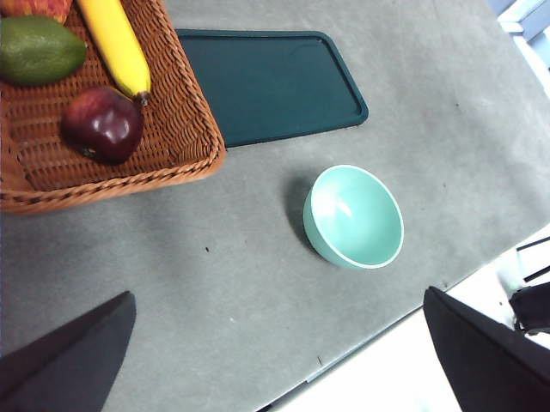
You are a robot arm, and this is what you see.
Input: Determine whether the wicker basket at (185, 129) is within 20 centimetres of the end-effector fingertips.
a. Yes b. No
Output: b
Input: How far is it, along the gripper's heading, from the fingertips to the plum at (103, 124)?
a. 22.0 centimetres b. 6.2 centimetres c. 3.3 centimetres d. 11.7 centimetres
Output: a
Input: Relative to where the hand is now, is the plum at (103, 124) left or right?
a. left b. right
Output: a
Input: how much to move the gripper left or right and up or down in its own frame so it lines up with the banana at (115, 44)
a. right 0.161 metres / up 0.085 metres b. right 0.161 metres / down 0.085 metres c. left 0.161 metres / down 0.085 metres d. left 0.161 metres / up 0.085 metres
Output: d
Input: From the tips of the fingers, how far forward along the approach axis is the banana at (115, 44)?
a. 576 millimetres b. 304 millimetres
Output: b
